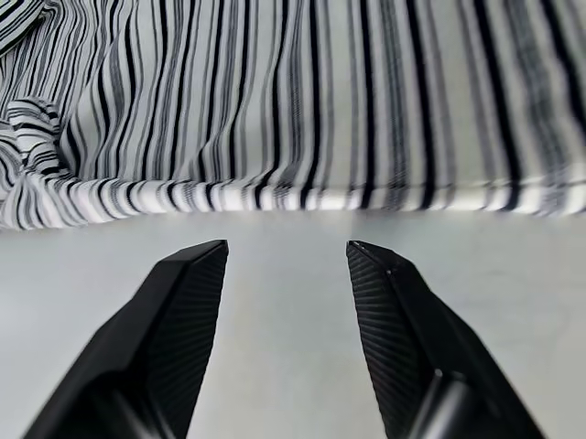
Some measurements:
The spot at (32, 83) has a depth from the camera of 27 centimeters.
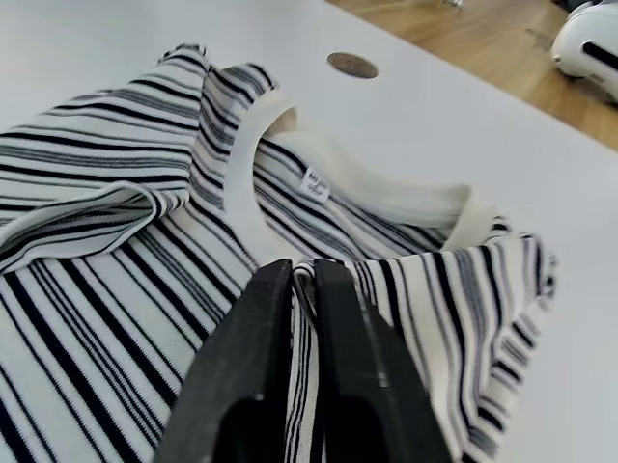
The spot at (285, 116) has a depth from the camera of 18 centimeters.
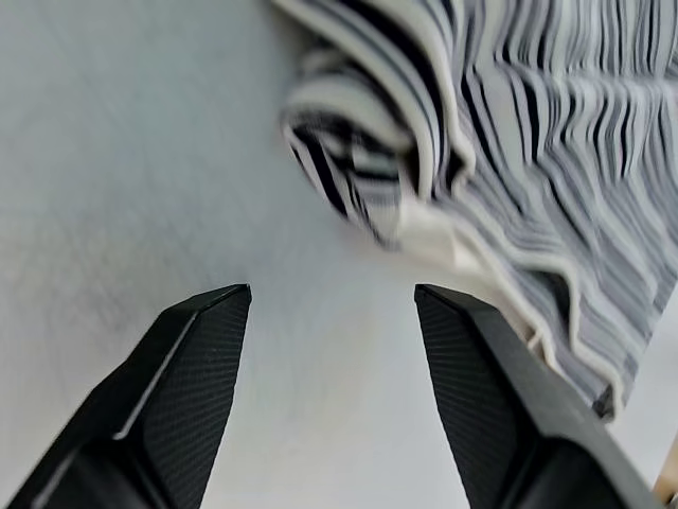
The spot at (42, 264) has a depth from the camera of 8 centimeters.
